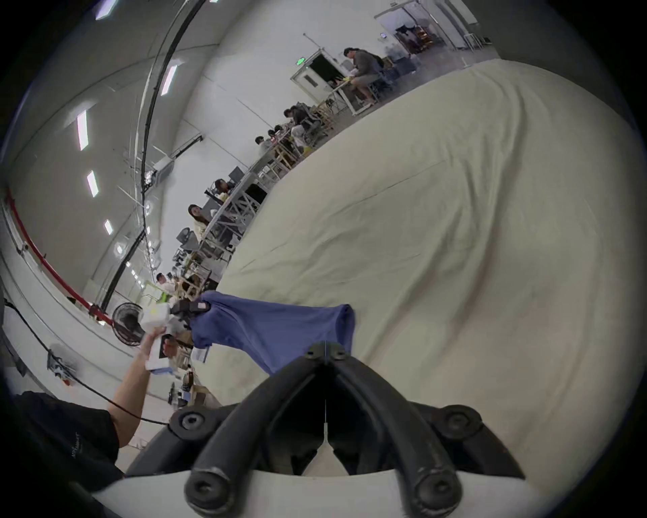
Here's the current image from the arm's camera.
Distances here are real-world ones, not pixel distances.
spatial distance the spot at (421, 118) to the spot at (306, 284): 649 millimeters
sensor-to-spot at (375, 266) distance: 324 millimeters
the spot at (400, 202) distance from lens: 360 millimeters
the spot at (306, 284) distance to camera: 440 millimeters
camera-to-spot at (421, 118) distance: 477 millimeters
